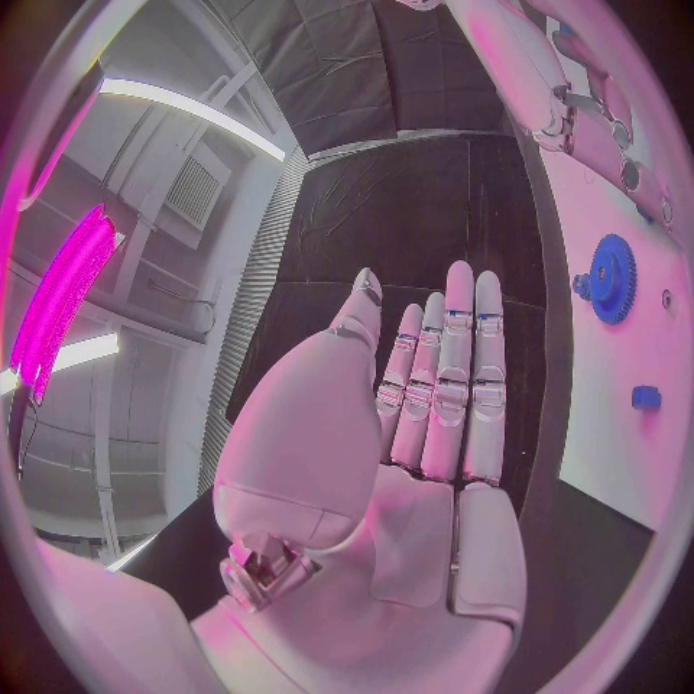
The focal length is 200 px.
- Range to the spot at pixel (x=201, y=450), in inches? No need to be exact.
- 48 in.
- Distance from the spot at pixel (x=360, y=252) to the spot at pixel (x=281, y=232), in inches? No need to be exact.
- 27 in.
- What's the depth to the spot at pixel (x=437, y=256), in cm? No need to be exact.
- 68 cm.
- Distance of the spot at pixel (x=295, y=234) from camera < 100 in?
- Yes.
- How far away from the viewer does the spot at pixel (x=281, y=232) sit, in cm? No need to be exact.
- 119 cm.
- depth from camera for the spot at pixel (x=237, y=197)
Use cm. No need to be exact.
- 161 cm.
